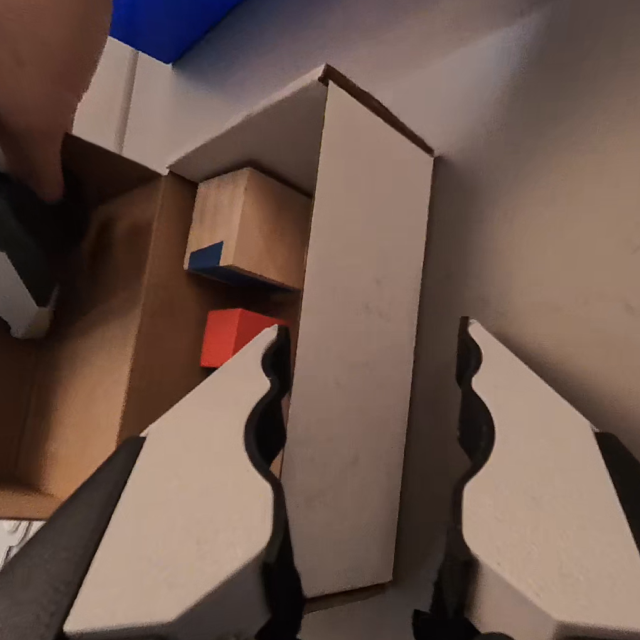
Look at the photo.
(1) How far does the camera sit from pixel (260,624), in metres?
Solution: 0.073 metres.
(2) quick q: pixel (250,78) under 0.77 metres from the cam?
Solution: Yes.
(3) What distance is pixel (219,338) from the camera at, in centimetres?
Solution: 20.9 centimetres.
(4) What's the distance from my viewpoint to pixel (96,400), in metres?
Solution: 0.219 metres.
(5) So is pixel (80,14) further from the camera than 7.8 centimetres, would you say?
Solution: Yes.
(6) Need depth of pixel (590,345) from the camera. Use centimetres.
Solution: 12.7 centimetres.
